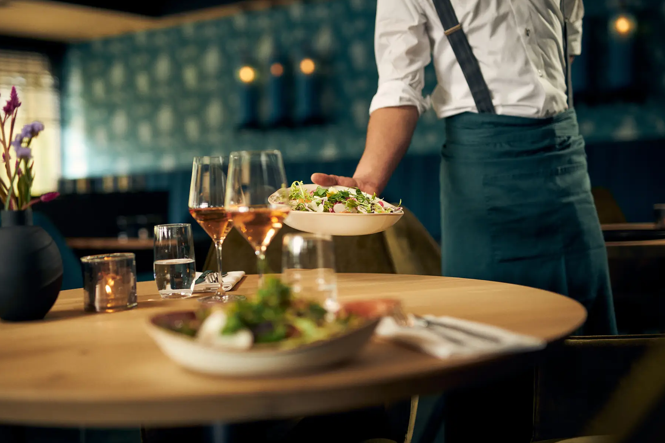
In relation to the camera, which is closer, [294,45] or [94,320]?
[94,320]

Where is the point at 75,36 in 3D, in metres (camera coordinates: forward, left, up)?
(9.07, 3.51, 2.53)

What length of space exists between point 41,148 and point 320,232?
30.3ft

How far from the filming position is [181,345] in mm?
618

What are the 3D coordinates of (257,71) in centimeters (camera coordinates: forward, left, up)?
(751, 85, 168)

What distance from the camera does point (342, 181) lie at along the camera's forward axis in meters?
1.52

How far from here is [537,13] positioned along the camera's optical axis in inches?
68.9

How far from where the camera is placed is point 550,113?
1.73 meters

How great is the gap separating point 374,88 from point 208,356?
20.6 feet

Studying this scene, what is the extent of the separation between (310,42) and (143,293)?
6.20 metres

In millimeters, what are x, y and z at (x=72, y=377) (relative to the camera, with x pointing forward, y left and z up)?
(662, 260, -156)

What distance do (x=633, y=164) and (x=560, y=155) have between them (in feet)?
12.4

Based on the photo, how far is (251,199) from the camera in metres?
0.92

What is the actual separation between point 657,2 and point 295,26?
3611 millimetres

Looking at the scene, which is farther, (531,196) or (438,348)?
(531,196)

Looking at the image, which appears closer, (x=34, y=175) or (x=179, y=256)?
(x=34, y=175)

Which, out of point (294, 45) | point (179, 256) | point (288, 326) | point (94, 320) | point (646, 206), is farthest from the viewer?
point (294, 45)

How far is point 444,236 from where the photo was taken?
187 cm

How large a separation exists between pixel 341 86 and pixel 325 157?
0.77m

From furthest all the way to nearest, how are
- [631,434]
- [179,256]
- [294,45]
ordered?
[294,45]
[179,256]
[631,434]

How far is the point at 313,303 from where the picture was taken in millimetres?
696

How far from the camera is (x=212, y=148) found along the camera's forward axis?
8118mm

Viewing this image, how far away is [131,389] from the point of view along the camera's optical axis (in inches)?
24.2
